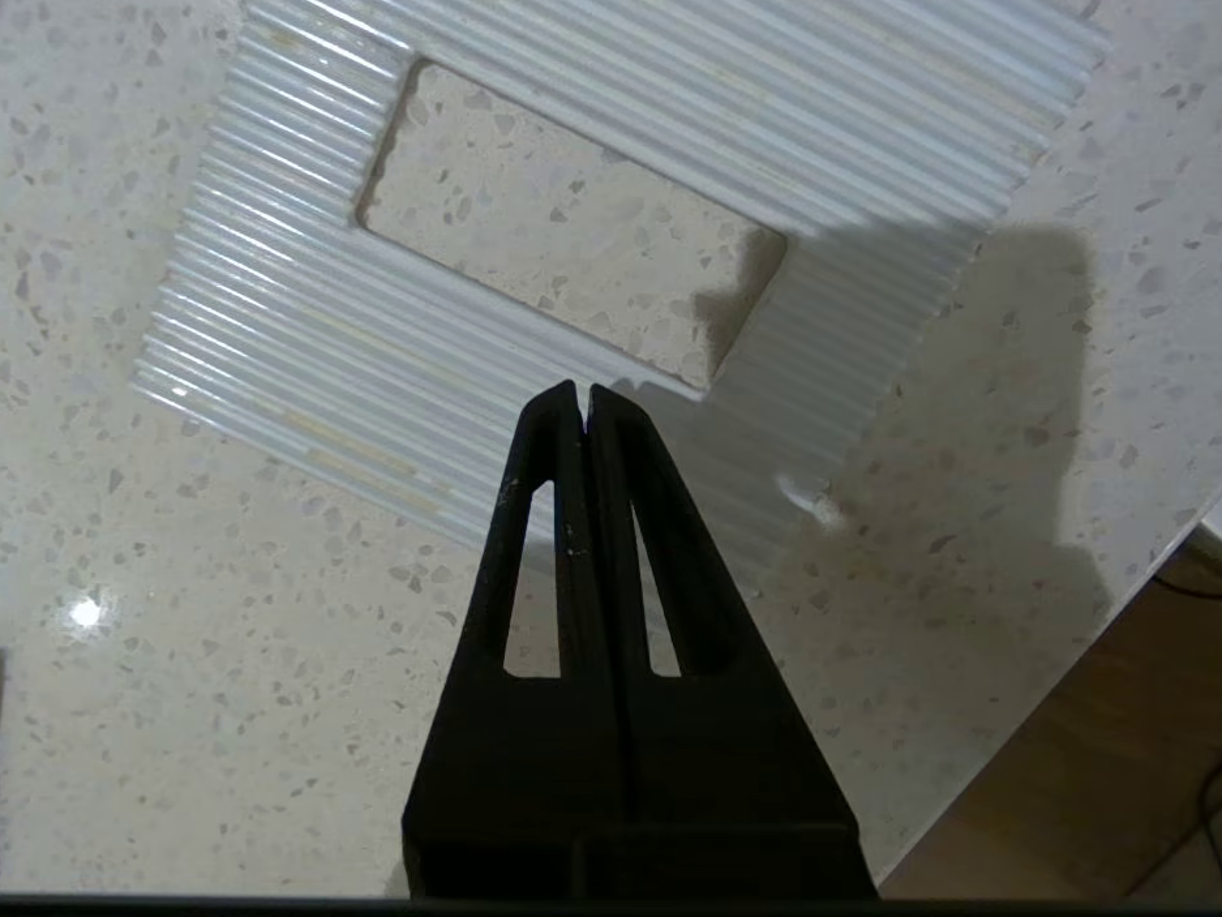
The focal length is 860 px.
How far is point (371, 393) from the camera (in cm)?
16.1
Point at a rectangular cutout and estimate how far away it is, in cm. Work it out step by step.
Location: (528, 208)
Opposite edges: (388, 139), (745, 315)
Apparent span = sqrt((745 - 388)^2 + (315 - 139)^2) = 398 px
Actual span: about 6.9 cm
Distance = focal length * actual span / apparent span = 860 * 6.9 / 398 = 14.9 cm
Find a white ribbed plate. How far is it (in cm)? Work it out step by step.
Location: (848, 103)
Opposite edges: (194, 187), (946, 291)
Apparent span = sqrt((946 - 194)^2 + (291 - 187)^2) = 759 px
Actual span: about 13.3 cm
Distance = focal length * actual span / apparent span = 860 * 13.3 / 759 = 15.1 cm
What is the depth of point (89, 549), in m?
0.177
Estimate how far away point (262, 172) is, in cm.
15.0
